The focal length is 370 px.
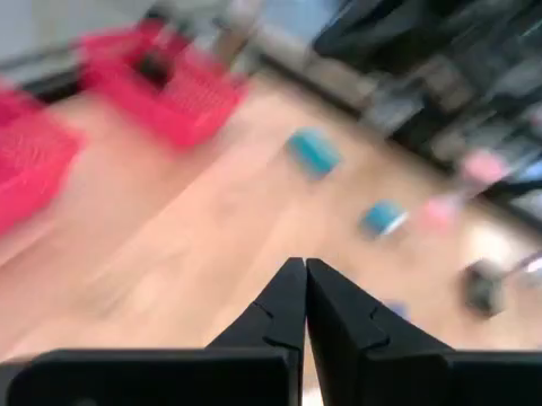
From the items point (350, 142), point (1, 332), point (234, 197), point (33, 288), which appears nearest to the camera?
point (1, 332)

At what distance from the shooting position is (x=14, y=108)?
273 mm

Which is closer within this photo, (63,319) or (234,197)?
(63,319)

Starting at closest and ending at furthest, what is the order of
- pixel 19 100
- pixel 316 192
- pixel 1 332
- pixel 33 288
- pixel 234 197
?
pixel 1 332
pixel 33 288
pixel 19 100
pixel 234 197
pixel 316 192

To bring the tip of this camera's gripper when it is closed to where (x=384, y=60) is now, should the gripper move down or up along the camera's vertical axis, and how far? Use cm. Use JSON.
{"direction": "up", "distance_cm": 13.0}

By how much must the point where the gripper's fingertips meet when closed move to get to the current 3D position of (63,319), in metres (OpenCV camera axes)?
(-0.143, 0.055, 0.122)

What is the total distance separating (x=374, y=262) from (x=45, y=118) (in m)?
0.32

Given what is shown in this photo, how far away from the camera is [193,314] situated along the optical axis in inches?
10.57

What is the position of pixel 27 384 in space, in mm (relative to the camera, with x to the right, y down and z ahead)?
(-25, 18, 36)

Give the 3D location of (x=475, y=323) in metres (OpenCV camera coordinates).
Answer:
(0.213, 0.125, 0.377)

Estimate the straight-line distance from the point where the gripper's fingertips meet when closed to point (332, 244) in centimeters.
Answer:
27.3

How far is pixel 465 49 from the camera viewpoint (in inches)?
10.37

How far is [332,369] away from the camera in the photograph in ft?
0.25

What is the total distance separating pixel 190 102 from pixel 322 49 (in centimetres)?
22.9

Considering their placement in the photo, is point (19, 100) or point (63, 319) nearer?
point (63, 319)

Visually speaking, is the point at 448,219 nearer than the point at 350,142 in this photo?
Yes

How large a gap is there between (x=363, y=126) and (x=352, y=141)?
0.202ft

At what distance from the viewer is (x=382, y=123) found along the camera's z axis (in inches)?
22.89

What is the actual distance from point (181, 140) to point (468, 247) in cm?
37.8

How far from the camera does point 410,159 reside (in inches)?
22.81

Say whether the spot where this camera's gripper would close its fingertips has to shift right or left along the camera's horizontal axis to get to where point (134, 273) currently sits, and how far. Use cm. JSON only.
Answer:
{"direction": "left", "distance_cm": 11.1}

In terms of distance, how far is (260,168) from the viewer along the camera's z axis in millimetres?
417

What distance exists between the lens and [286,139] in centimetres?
47.9

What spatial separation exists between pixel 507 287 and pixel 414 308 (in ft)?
0.56

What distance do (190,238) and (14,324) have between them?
0.14 m

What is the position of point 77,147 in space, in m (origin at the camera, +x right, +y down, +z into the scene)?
(-0.138, -0.040, 0.260)

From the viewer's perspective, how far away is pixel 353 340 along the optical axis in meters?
0.06
